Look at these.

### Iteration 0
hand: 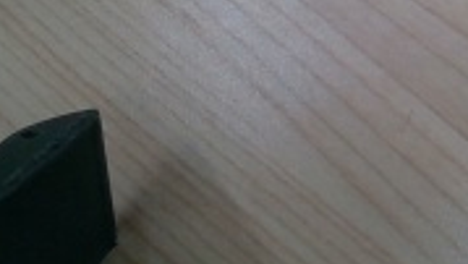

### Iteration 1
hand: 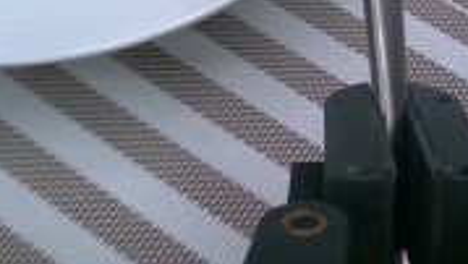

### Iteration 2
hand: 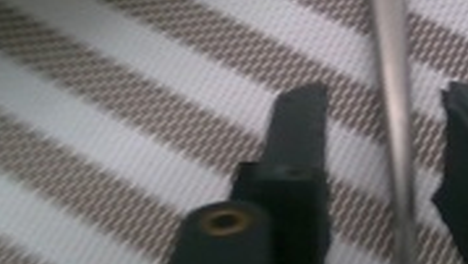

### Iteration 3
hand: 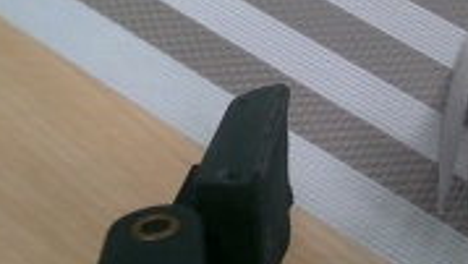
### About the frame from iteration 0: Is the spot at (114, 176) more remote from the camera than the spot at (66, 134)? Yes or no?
Yes.

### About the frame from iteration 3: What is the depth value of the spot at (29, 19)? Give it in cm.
The depth is 15.8 centimeters.

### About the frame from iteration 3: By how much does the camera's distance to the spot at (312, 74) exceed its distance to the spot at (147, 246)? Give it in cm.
It's 7.3 centimeters farther away.

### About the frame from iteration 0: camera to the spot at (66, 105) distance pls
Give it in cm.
Looks like 11.6 centimeters.

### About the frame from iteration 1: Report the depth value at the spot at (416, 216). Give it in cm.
8.4 centimeters or so.

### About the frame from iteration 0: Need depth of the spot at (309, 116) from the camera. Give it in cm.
About 10.7 centimeters from the camera.

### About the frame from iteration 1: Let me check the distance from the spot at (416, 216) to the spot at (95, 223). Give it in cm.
11.1 centimeters or so.

